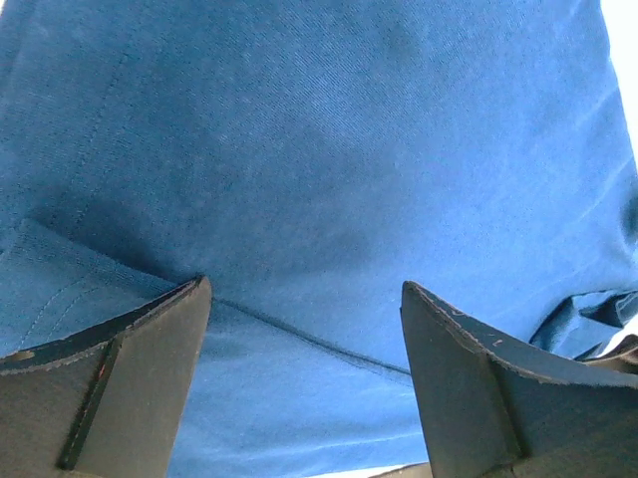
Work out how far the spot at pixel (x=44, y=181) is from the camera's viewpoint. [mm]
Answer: 103mm
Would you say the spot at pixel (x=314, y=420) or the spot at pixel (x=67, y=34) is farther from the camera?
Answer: The spot at pixel (x=314, y=420)
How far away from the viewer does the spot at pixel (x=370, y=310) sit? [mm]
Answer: 198mm
